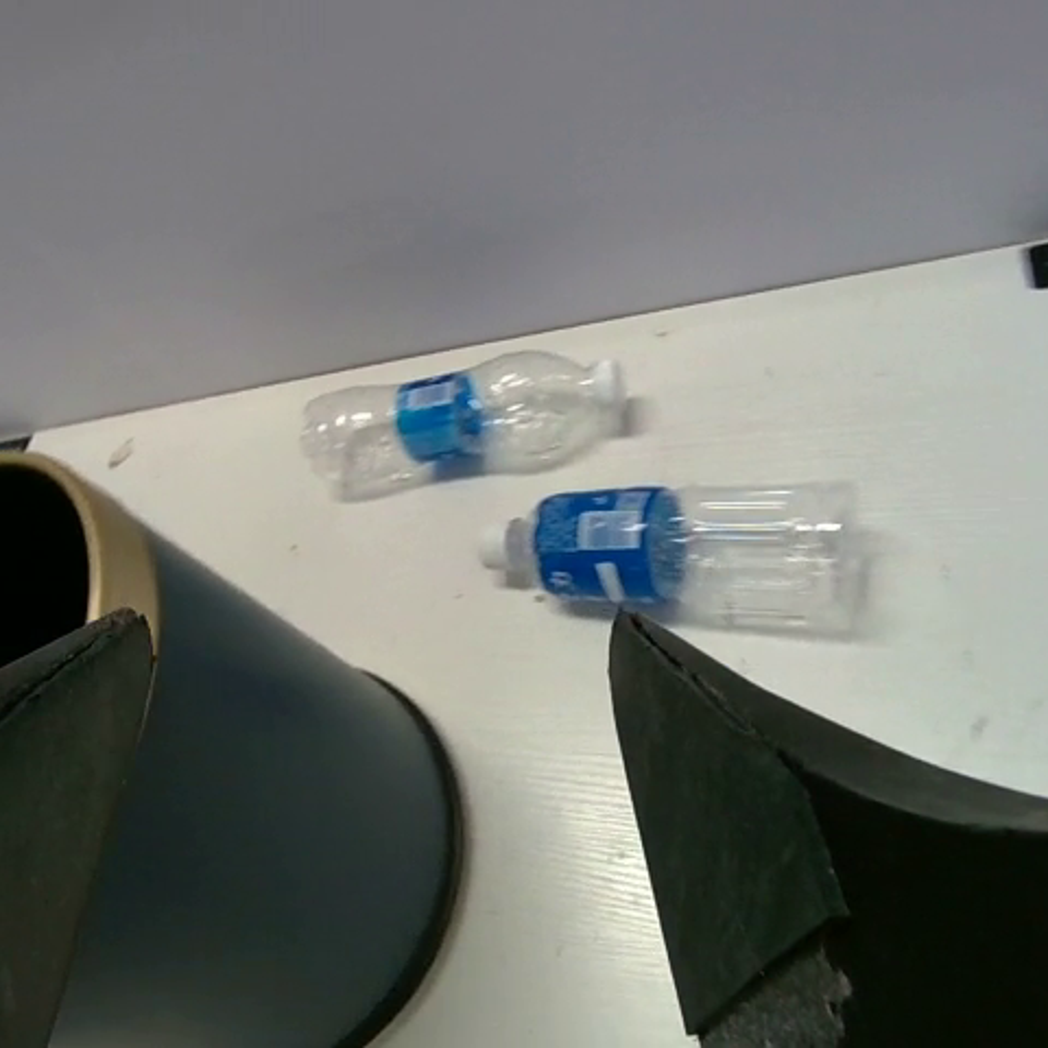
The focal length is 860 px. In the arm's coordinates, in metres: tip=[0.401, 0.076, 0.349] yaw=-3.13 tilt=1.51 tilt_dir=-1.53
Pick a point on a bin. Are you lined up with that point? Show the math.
Bin: pixel (217, 808)
Spot straight below the gripper: (730, 946)
Gap right in the image ~ -0.139 m
Gap up in the image ~ 0.025 m
Image right, in the arm's axes = (cos(yaw), sin(yaw)) = (cos(-3.13), sin(-3.13)) = (-1.000, -0.012)
Image up, in the arm's axes = (-sin(yaw), cos(yaw)) = (0.012, -1.000)
Move = gap right * image right + gap up * image up = -0.139 * (-1.000, -0.012) + 0.025 * (0.012, -1.000) = (0.139, -0.023) m
New position = tip + move = (0.401, 0.076) + (0.139, -0.023) = (0.540, 0.053) m
Length of the move = sqrt(0.139**2 + (-0.023)**2) = 0.141 m
Lined up (within 0.02 m)? 0.141 >= 0.02, so no
